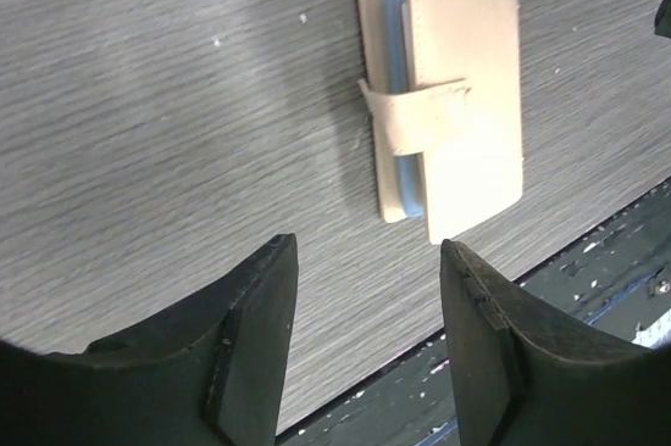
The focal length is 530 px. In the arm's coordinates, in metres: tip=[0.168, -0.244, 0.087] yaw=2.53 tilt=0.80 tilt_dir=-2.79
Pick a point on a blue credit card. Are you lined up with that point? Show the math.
Blue credit card: at (406, 163)
Spot straight below the gripper: (271, 189)
Gap right in the picture ≈ 0.044 m
Gap up in the picture ≈ 0.012 m
Picture right, in the arm's axes = (cos(yaw), sin(yaw)) = (cos(2.53), sin(2.53)) = (-0.819, 0.574)
Picture up, in the arm's axes = (-sin(yaw), cos(yaw)) = (-0.574, -0.819)
Move = gap right × picture right + gap up × picture up = 0.044 × (-0.819, 0.574) + 0.012 × (-0.574, -0.819) = (-0.043, 0.015) m
Target = tip + move = (0.168, -0.244) + (-0.043, 0.015) = (0.125, -0.229) m
Length of the move = √((-0.043)² + 0.015²) = 0.046 m
Lined up (within 0.02 m)? 0.046 ≥ 0.02, so no
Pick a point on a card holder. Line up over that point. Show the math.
Card holder: at (445, 123)
Spot straight below the gripper: (271, 189)
Gap right in the picture ≈ 0.054 m
Gap up in the picture ≈ 0.028 m
Picture right, in the arm's axes = (cos(yaw), sin(yaw)) = (cos(2.53), sin(2.53)) = (-0.819, 0.574)
Picture up, in the arm's axes = (-sin(yaw), cos(yaw)) = (-0.574, -0.819)
Move = gap right × picture right + gap up × picture up = 0.054 × (-0.819, 0.574) + 0.028 × (-0.574, -0.819) = (-0.060, 0.008) m
Target = tip + move = (0.168, -0.244) + (-0.060, 0.008) = (0.108, -0.236) m
Length of the move = √((-0.060)² + 0.008²) = 0.061 m
Lined up before moving (within 0.02 m)? 0.061 ≥ 0.02, so no
